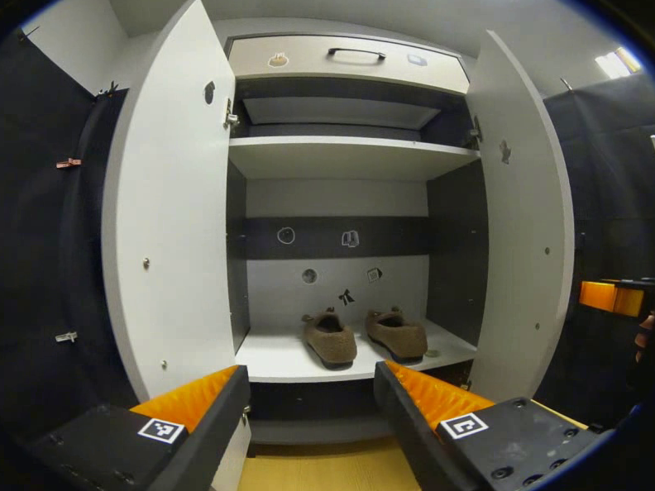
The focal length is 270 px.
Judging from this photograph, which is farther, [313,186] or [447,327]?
[313,186]

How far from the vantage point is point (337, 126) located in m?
0.67

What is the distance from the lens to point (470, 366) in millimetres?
441

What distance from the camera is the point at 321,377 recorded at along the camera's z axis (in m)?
0.40

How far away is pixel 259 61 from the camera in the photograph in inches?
14.98

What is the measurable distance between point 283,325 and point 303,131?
0.60 m

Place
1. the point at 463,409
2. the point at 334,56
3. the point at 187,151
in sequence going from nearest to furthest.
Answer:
1. the point at 463,409
2. the point at 187,151
3. the point at 334,56

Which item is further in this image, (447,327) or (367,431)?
(447,327)

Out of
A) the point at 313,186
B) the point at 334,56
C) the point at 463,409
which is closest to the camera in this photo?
the point at 463,409

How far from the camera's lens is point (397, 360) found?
0.45m

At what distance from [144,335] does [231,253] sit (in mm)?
353

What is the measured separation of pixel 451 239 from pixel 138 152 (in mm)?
626

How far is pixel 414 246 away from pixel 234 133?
1.857 ft

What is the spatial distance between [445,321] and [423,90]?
61.6 centimetres

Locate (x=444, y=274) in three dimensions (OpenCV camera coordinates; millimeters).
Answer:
(298, 84, 623)

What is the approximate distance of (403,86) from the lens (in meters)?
0.43

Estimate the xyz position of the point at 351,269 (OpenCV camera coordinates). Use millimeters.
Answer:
(63, 74, 701)

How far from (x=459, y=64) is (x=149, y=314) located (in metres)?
0.76

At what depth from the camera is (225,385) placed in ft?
0.37

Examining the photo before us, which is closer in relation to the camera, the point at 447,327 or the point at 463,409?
the point at 463,409

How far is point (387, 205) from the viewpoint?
71.2 cm

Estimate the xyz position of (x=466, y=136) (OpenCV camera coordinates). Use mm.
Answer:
(305, -262, 469)

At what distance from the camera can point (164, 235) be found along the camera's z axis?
19.5 centimetres
